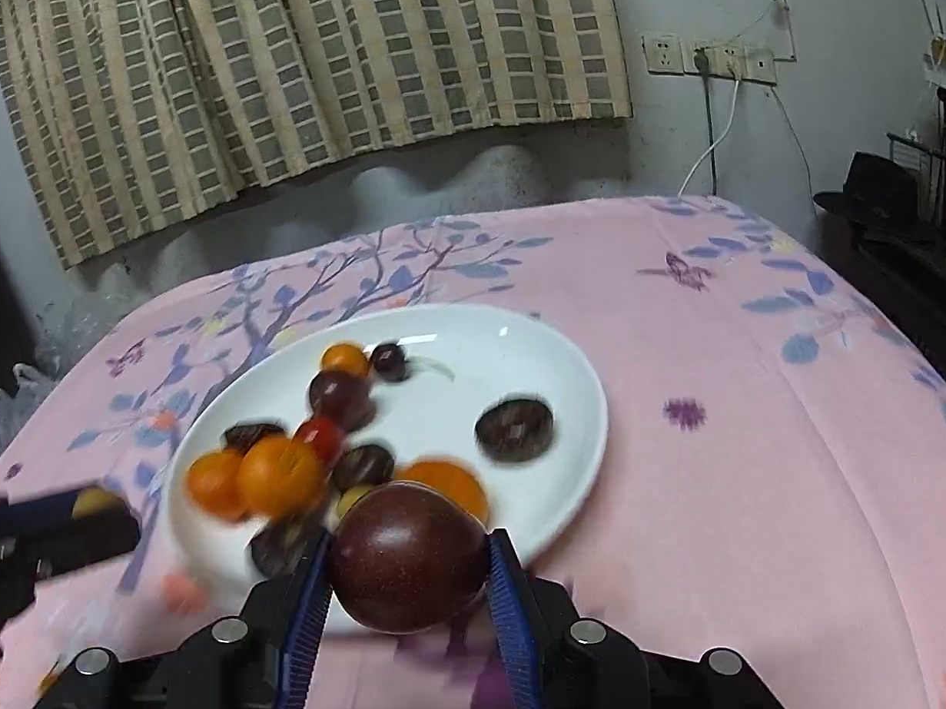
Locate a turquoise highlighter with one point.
Can't see any turquoise highlighter.
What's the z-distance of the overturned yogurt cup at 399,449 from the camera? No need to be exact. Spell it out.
Not in the image.
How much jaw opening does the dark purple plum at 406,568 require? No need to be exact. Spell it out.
Thirty-seven millimetres.
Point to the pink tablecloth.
751,438
